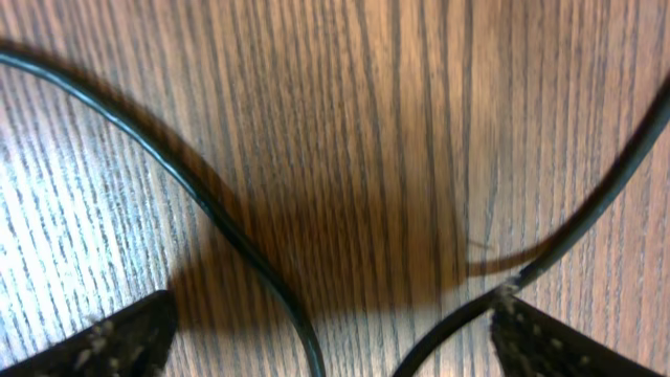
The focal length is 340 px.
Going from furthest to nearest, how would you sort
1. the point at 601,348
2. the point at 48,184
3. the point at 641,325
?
the point at 641,325
the point at 48,184
the point at 601,348

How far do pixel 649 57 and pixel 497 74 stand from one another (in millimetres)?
49

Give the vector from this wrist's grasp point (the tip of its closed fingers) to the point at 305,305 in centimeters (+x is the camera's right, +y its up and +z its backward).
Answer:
(-0.9, -0.1, -0.8)

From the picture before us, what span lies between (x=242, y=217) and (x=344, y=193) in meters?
0.029

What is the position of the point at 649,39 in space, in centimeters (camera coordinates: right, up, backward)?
(9.2, 4.4, -9.9)

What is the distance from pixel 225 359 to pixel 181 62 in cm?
8.6

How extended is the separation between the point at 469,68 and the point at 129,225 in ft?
0.336

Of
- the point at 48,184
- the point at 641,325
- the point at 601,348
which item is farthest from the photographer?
the point at 641,325

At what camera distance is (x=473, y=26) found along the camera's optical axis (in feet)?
0.301

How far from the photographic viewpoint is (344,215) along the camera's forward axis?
0.099 m

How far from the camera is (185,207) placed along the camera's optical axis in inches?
3.62

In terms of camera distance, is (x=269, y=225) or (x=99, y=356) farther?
(x=269, y=225)

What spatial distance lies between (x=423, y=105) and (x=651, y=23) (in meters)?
0.072

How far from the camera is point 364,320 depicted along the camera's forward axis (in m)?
0.107

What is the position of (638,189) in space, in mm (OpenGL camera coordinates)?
(99, 0, -111)

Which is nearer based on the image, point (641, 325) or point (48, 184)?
point (48, 184)

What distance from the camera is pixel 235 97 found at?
8.8 cm

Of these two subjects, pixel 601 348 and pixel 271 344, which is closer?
pixel 601 348

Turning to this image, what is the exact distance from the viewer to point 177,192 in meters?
0.091

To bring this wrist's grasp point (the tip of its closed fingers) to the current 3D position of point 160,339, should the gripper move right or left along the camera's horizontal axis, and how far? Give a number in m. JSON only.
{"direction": "left", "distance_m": 0.045}

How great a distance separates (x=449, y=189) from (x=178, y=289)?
3.31 inches

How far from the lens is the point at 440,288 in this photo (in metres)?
0.108

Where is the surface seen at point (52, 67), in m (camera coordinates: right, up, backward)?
(-0.068, 0.029, -0.080)

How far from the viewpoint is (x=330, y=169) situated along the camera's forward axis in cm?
9.5

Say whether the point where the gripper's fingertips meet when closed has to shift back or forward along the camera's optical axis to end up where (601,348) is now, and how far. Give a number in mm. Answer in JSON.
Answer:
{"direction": "back", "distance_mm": 30}

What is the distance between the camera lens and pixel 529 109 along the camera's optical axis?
0.325 ft

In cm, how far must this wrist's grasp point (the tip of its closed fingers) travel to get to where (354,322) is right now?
1.6
